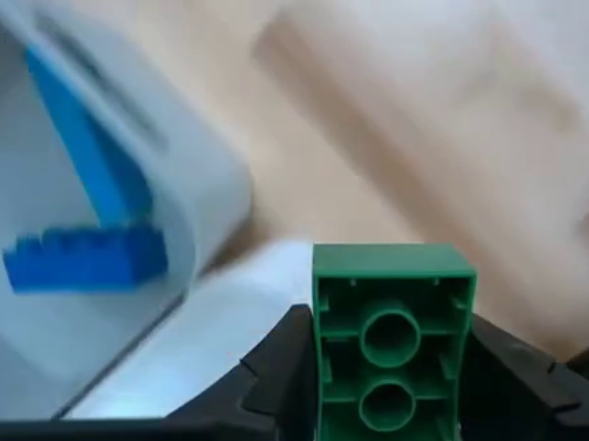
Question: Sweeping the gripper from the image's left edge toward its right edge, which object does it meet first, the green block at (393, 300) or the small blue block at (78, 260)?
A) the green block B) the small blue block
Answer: B

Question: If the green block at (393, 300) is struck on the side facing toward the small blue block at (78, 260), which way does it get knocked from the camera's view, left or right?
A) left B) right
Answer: B

